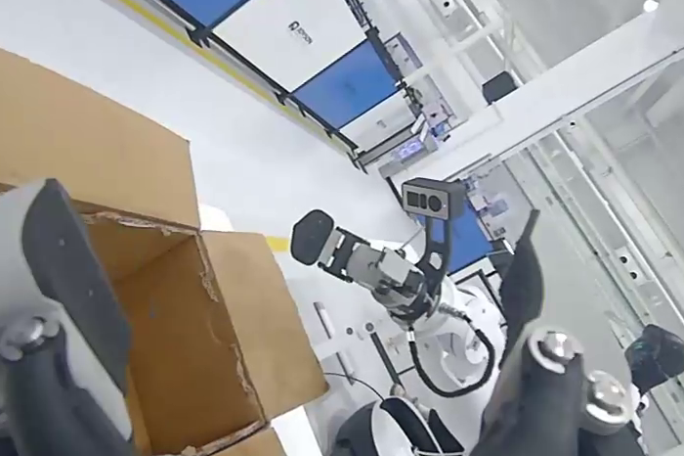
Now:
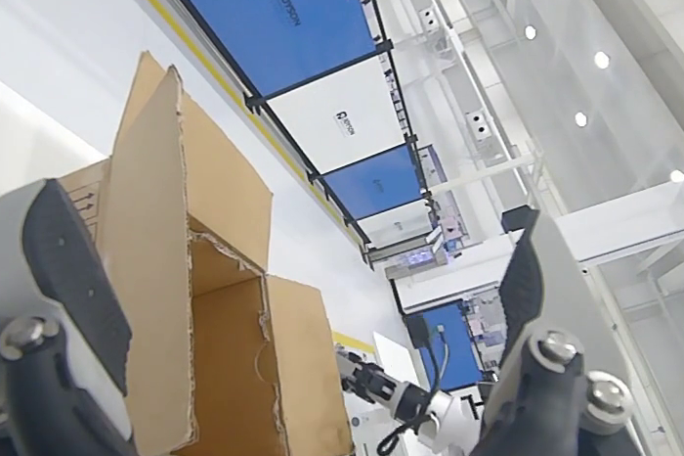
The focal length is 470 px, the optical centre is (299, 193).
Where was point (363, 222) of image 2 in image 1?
[345, 129]
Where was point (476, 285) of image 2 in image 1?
[470, 162]
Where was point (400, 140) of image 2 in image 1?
[361, 36]
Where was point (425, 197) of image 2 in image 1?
[402, 88]
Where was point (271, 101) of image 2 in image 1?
[216, 29]
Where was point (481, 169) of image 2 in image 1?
[454, 45]
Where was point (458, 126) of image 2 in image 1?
[423, 6]
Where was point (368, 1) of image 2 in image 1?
out of view
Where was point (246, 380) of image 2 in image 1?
[202, 345]
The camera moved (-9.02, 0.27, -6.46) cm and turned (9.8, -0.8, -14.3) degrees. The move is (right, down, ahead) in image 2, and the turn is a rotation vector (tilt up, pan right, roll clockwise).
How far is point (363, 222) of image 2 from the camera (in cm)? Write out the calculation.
Same point in image 1: (345, 129)
Lens distortion: small
Corrected for the turn = (345, 129) rotated by (-9.8, 0.8, 14.3) degrees = (356, 223)
Shift in x = 356 - 363 = -7 px, too small to triangulate
Depth by eye ≈ 523.1 cm
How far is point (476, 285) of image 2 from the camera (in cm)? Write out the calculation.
Same point in image 1: (470, 162)
Lens distortion: small
Corrected for the turn = (470, 162) rotated by (-9.8, 0.8, 14.3) degrees = (472, 287)
Shift in x = 472 - 476 = -4 px, too small to triangulate
Depth by eye ≈ 599.9 cm
